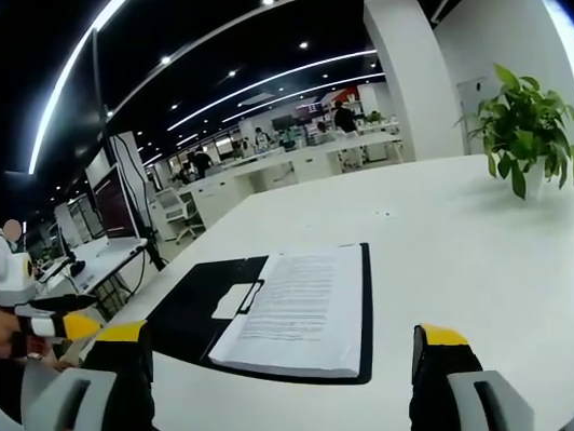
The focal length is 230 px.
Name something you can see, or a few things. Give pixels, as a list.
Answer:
- green potted plant [522,126]

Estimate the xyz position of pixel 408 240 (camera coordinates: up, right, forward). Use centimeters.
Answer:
(-4.9, 25.9, 43.5)

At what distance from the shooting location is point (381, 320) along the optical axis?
10.91 inches

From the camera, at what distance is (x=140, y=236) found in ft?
2.115

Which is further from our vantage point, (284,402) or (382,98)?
(382,98)

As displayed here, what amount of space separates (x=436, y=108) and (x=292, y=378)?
299.5 centimetres

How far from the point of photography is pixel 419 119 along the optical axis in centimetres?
221.7

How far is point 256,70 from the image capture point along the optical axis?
4.257 m

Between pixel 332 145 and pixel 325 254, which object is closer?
pixel 325 254

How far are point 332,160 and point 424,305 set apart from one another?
8.592 feet

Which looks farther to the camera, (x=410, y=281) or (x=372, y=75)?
(x=372, y=75)

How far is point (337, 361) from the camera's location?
22.8 centimetres

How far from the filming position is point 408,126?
235.2 centimetres

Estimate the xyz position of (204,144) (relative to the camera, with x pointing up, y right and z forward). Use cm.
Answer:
(195.2, -220.2, 566.9)

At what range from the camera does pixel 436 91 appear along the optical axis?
2.002m

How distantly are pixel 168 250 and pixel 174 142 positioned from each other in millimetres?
3735

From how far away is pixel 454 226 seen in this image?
1.362ft

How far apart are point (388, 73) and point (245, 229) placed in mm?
2860
